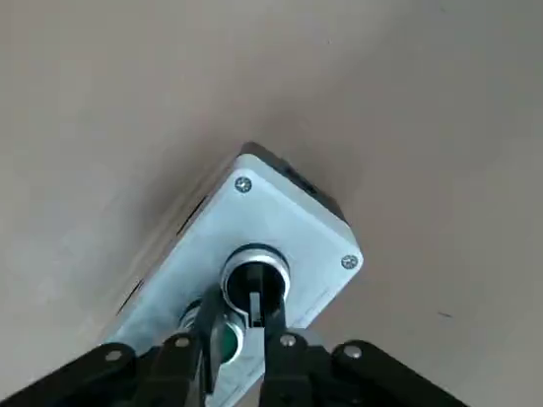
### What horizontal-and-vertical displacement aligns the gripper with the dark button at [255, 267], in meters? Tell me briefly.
Move 0.004m to the right and 0.015m up to align with the dark button at [255, 267].

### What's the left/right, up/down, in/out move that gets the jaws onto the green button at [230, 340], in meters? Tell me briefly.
It needs 0.007m to the left, 0.017m down and 0.002m forward.

